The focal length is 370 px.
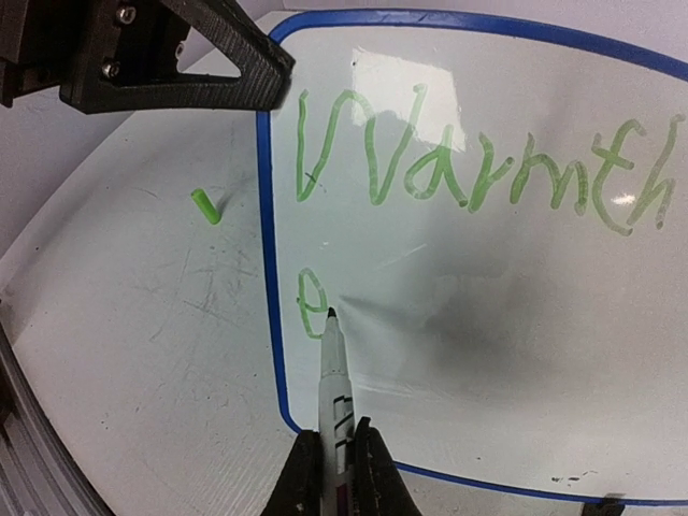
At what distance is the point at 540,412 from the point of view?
136mm

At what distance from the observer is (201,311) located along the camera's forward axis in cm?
28.6

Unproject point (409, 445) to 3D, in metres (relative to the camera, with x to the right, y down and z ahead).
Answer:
(0.037, 0.095, 0.172)

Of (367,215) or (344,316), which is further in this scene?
(344,316)

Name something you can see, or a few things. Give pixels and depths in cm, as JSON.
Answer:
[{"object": "white marker", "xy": [334, 376], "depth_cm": 10.6}]

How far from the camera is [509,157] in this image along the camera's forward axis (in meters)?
0.100

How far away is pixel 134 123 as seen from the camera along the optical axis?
19.15 inches

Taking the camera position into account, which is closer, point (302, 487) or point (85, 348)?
point (302, 487)

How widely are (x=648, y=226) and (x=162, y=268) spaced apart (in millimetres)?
346

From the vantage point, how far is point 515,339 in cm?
12.5

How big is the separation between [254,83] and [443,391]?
14.1 centimetres

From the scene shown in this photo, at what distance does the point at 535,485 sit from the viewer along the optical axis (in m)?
0.156

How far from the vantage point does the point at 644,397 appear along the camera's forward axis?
0.113 m

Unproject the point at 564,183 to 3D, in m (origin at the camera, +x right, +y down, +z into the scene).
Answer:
(0.069, -0.023, 0.096)

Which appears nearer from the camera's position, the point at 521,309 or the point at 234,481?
the point at 521,309

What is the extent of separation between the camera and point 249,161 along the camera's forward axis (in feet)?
1.230

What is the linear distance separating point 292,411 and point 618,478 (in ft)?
0.614

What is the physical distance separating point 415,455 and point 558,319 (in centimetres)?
10.7
